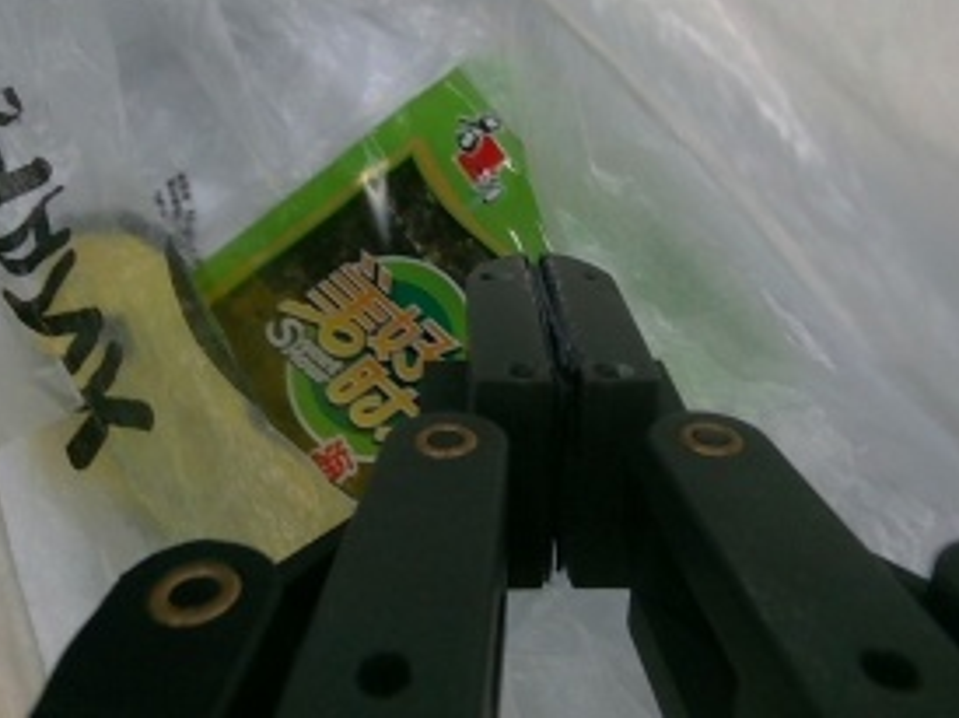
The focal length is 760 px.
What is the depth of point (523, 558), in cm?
8.2
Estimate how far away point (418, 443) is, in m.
0.073
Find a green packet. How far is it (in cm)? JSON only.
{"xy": [334, 288], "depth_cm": 20.7}
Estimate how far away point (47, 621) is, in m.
0.220
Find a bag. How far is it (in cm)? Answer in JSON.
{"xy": [859, 96], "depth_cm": 19.7}
